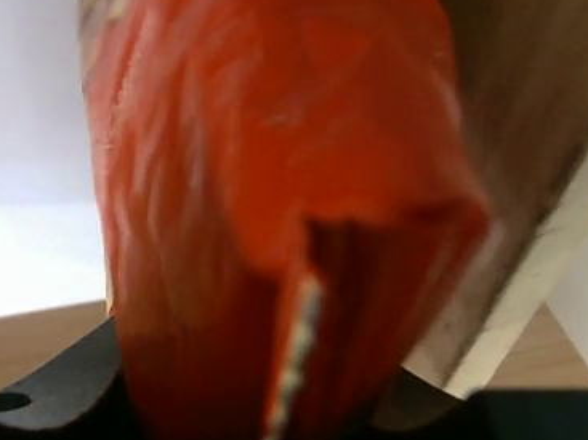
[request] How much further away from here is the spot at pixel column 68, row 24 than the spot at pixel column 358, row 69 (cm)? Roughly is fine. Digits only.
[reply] 34
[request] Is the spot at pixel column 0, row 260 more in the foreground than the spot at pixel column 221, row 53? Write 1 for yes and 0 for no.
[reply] 0
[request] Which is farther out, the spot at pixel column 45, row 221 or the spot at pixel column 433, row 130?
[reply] spot at pixel column 45, row 221
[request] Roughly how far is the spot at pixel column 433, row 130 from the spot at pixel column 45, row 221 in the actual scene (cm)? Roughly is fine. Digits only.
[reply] 53
